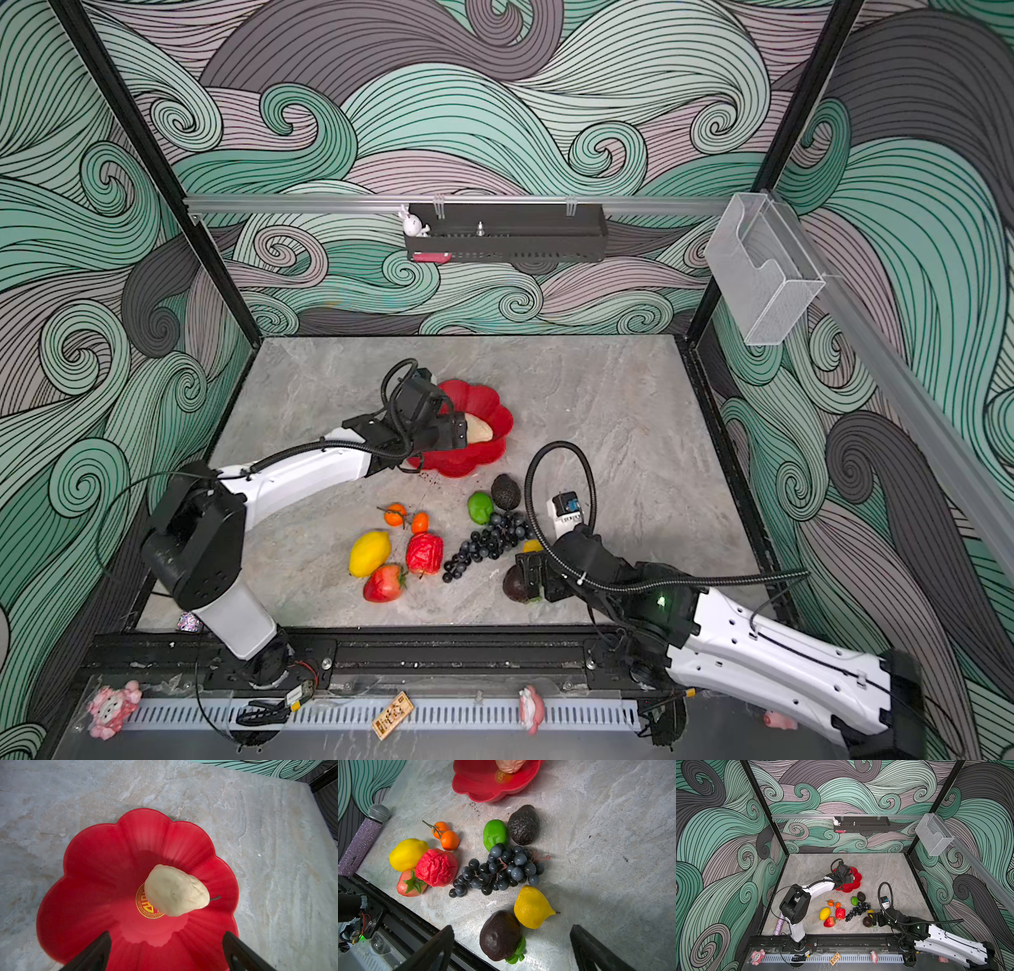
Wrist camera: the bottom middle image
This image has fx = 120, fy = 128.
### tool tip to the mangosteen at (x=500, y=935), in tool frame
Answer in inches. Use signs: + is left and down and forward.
(0.5, 2.2, 1.4)

